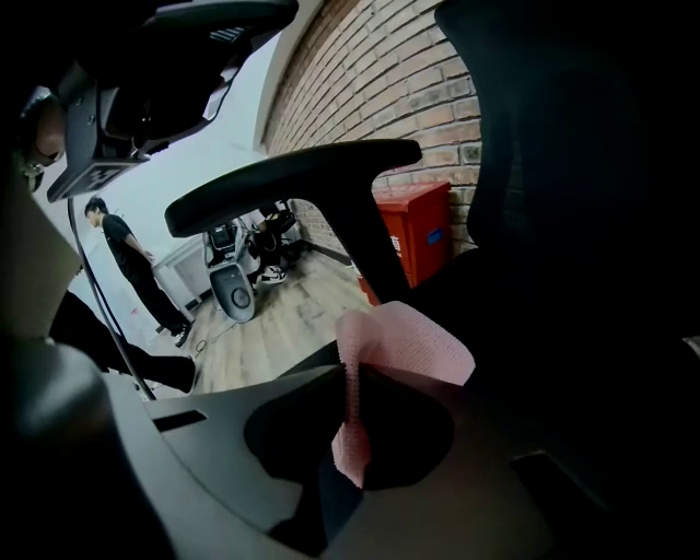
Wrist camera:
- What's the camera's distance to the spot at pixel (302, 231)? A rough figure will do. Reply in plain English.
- It's about 201 cm away.
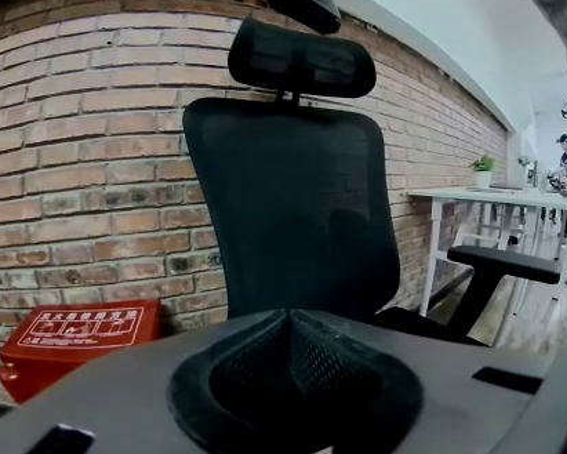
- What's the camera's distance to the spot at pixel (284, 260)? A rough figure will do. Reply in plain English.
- It's about 45 cm away.
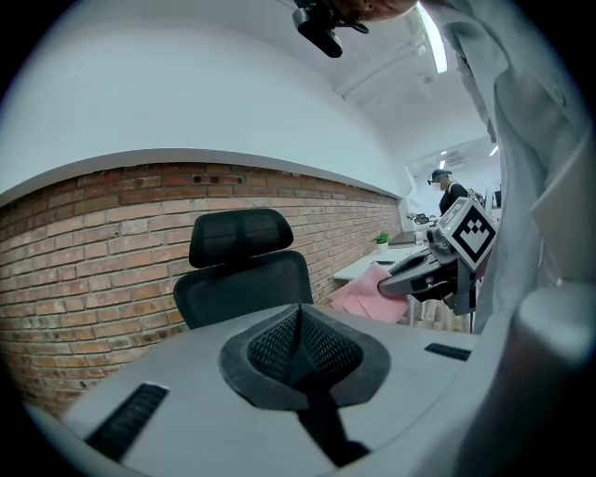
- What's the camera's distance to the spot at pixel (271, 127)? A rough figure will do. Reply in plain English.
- It's about 64 cm away.
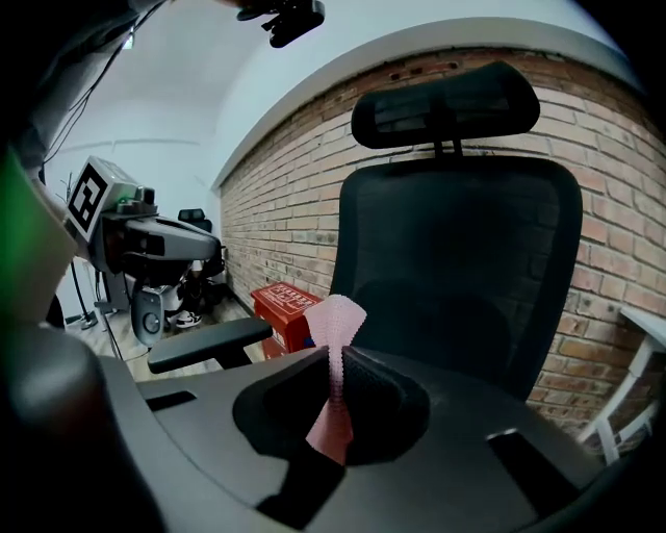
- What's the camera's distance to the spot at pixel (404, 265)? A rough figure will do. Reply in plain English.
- It's about 32 cm away.
